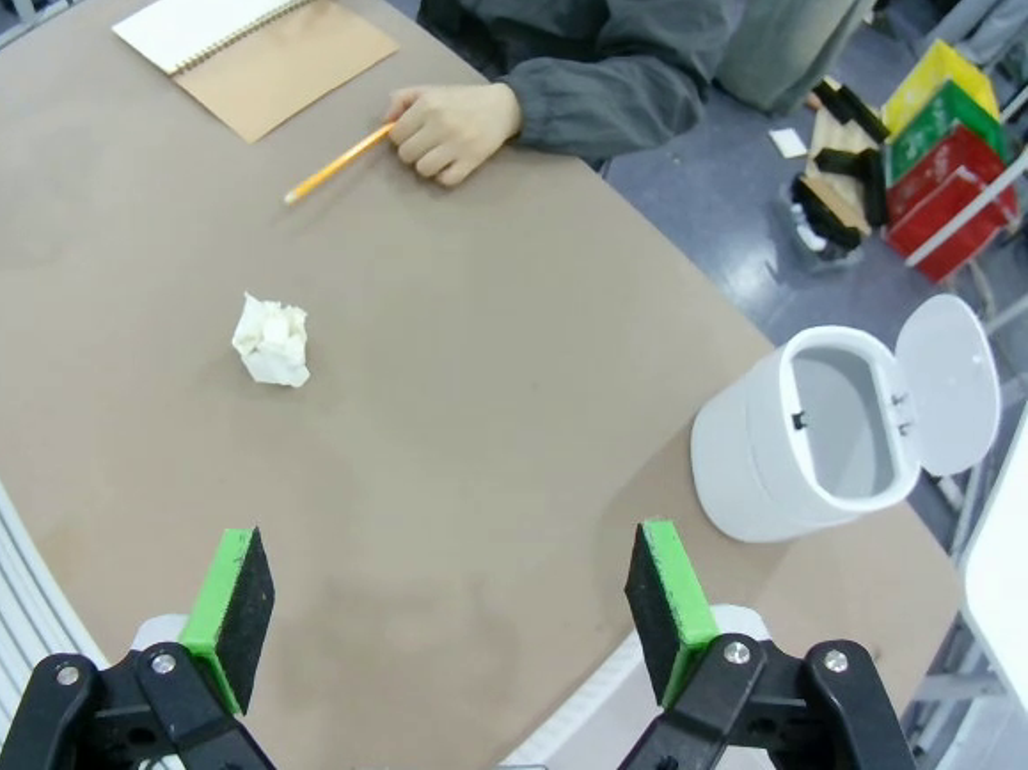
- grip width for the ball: 5.4 cm.
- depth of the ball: 44.7 cm.
